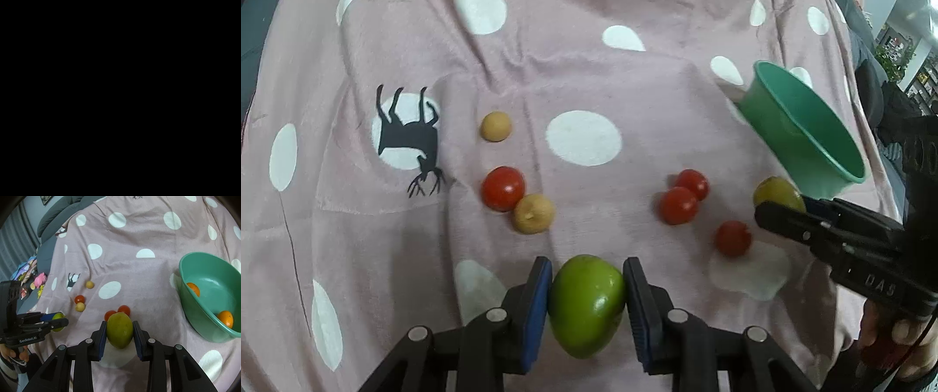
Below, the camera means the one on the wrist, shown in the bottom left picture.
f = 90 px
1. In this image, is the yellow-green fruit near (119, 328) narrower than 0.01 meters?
No
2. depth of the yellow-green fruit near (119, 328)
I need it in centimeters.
9.6
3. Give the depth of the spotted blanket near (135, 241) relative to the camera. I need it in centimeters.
28.7
